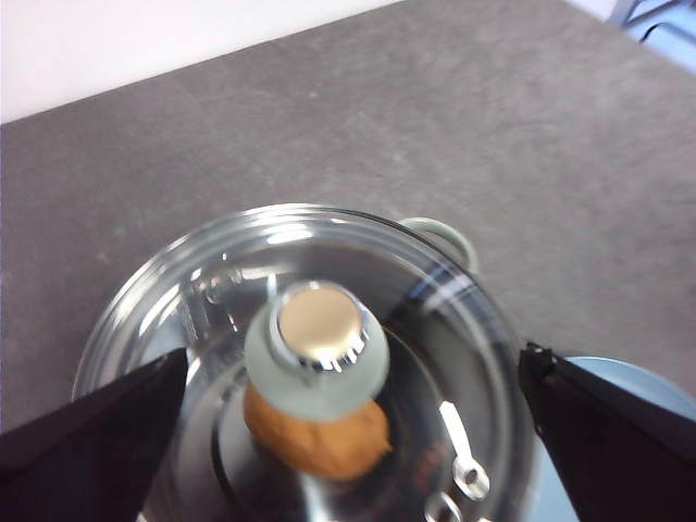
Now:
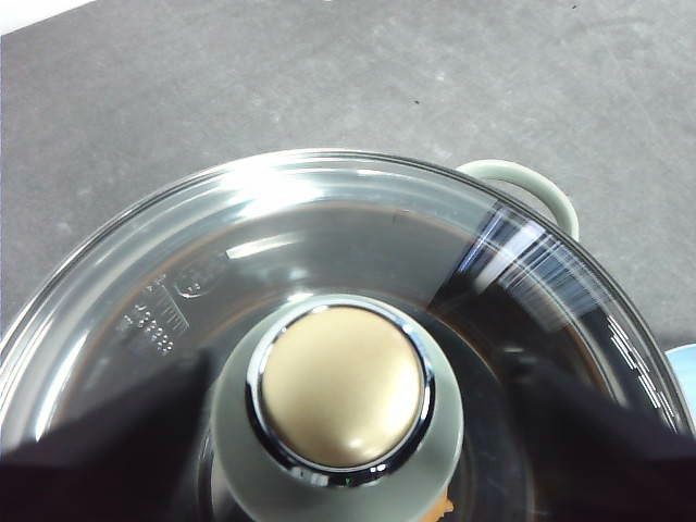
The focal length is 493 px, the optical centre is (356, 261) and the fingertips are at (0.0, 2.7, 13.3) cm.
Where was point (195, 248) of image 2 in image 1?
[222, 267]
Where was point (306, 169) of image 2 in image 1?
[298, 217]
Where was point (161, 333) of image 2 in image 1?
[193, 327]
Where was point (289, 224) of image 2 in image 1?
[286, 253]
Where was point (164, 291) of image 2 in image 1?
[199, 297]
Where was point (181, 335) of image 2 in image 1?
[204, 330]
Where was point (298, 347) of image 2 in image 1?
[297, 306]
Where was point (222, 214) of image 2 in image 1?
[242, 245]
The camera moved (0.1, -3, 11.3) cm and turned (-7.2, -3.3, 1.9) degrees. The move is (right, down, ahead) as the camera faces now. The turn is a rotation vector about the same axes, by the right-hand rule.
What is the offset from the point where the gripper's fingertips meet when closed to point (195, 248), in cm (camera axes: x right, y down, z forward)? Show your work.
Same point in image 1: (222, 267)
Lens distortion: small
With the camera's turn undone = (222, 267) rotated by (7.2, 3.3, -1.9) degrees = (251, 209)
Disparity in x = 251 - 195 = 56 px
Pixels from centre = 251 - 356 = -105 px
Depth = (focal length * move right - pixels from centre * move ahead) / disparity = (493 * 0.1 - (-105) * 11.3) / 56 = (49.3 - (-1186.5)) / 56 = 1235.8 / 56 = 22.1 cm
Right of the camera = (x - centre x) * depth / focal length = (195 - 356) * 22.1 / 493 = -7.2 cm
Down from the camera = (y - centre y) * depth / focal length = (248 - 261) * 22.1 / 493 = -0.6 cm
Offset = (right, down, depth) - fingertips = (-7.2, -0.6, 22.1) - (0.0, 2.7, 13.3) = (-7.2, -3.3, 8.8) cm
Would closing now pinch that exact spot? no
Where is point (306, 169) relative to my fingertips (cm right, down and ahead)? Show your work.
Same point in image 1: (298, 217)
Lens distortion: small, but the shift is too small to rely on once the turn is undone
Estimated depth ≈ 22.5 cm
Right of the camera = (x - centre x) * depth / focal length = (306 - 356) * 22.5 / 493 = -2.3 cm
Down from the camera = (y - centre y) * depth / focal length = (169 - 261) * 22.5 / 493 = -4.2 cm
Offset = (right, down, depth) - fingertips = (-2.3, -4.2, 22.5) - (0.0, 2.7, 13.3) = (-2.3, -6.9, 9.2) cm
Would closing now pinch that exact spot? no
